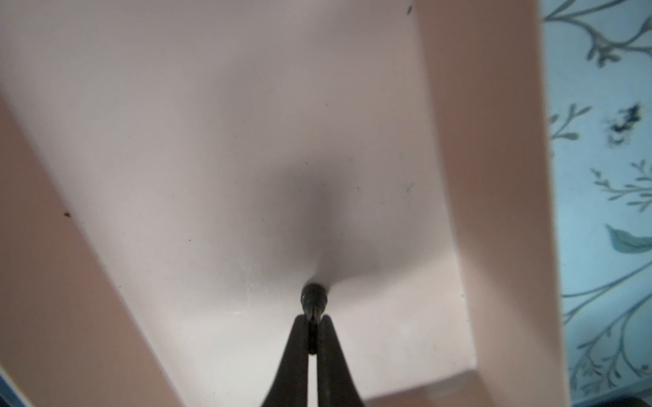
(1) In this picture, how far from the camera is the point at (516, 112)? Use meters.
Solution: 0.062 m
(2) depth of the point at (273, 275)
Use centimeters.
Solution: 11.2 cm
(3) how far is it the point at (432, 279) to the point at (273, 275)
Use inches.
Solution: 3.1 in
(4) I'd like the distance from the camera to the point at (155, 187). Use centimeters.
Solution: 10.2 cm
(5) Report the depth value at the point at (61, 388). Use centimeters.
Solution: 9.0 cm
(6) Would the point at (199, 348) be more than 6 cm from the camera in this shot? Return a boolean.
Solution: True
